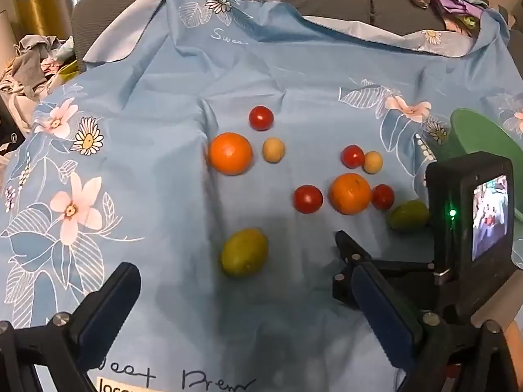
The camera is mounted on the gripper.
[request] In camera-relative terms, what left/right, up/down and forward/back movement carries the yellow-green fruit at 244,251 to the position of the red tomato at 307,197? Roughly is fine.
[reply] right by 2in, up by 2in, forward by 2in
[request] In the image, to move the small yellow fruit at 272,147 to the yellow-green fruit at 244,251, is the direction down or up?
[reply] down
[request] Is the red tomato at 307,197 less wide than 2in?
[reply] yes
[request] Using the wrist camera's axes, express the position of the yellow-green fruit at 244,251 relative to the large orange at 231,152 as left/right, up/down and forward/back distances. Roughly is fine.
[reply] right by 1in, down by 3in, back by 2in
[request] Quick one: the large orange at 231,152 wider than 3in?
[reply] no
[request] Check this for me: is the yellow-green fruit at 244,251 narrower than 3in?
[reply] yes
